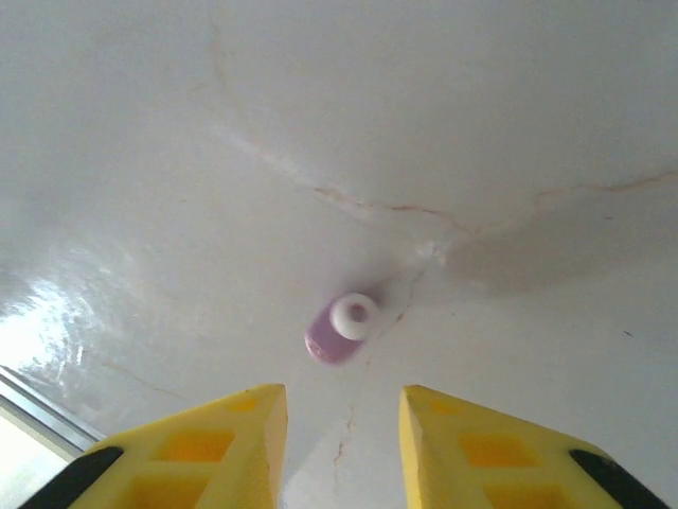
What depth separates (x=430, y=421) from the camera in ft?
0.236

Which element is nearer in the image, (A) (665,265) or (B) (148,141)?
(A) (665,265)

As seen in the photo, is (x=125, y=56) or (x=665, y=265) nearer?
(x=665, y=265)

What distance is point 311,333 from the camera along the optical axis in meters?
0.133

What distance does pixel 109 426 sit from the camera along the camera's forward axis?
0.239 meters

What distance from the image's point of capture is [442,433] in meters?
0.068

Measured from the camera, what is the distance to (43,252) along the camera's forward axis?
0.176 meters

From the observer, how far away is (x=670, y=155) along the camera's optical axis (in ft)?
0.258

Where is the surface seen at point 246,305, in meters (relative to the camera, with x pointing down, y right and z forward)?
(0.018, -0.031, 0.144)

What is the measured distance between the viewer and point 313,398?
155 mm

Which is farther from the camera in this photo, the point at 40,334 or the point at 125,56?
the point at 40,334

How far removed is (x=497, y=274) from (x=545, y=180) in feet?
0.085

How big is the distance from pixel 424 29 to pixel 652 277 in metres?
0.073

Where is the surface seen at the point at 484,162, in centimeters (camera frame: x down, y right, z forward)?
(-2.0, 3.3, 9.2)

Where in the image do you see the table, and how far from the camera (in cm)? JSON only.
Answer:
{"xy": [530, 127], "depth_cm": 8.5}

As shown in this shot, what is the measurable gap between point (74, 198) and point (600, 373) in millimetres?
177

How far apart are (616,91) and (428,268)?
5.5 cm

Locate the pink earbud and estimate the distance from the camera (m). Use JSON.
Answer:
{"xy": [340, 329], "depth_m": 0.122}

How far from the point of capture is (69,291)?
18.3 centimetres
